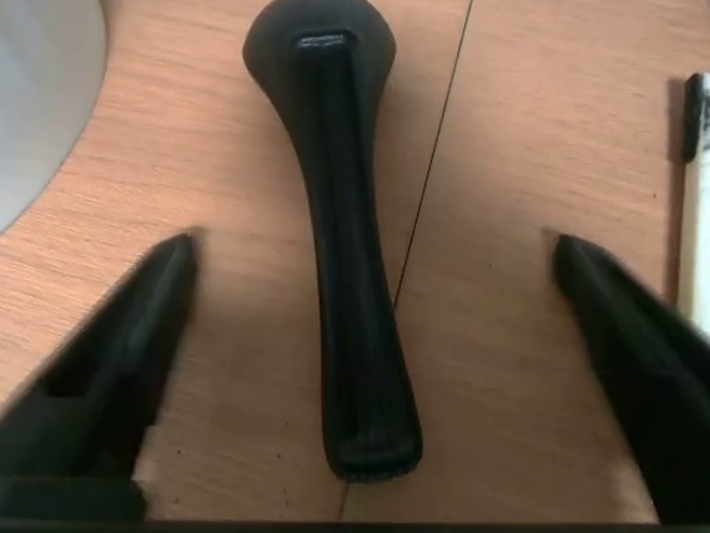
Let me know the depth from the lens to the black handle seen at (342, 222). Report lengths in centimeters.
roughly 12.5 cm

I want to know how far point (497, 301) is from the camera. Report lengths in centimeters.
roughly 13.3 cm

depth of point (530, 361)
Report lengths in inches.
roughly 5.0 in

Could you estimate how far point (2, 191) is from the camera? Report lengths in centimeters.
roughly 13.0 cm

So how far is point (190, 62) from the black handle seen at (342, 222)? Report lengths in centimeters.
roughly 8.8 cm

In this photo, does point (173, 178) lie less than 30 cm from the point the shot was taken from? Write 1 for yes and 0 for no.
1

